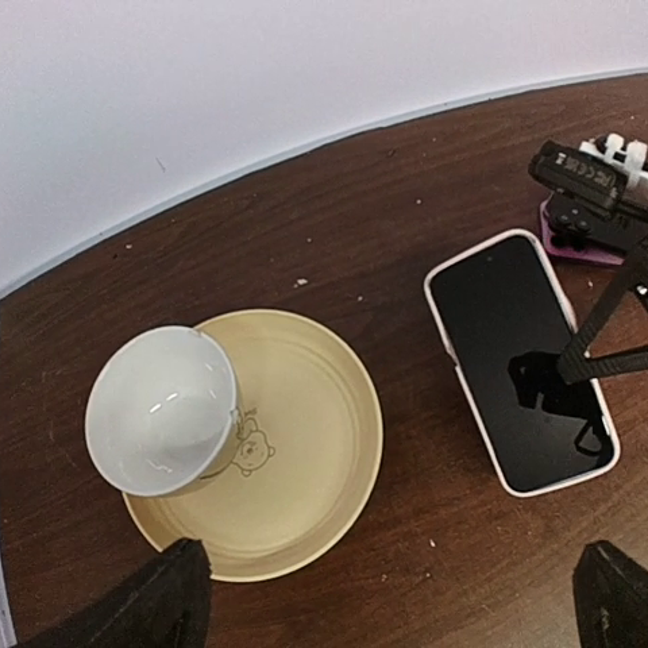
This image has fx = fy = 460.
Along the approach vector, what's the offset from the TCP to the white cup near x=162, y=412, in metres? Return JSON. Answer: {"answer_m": 0.190}
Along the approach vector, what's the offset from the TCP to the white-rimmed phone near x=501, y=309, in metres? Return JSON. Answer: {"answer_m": 0.183}
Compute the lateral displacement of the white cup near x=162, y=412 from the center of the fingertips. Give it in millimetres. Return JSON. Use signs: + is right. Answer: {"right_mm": -169}
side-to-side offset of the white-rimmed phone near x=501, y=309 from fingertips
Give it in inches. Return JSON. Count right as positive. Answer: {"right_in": 2.5}
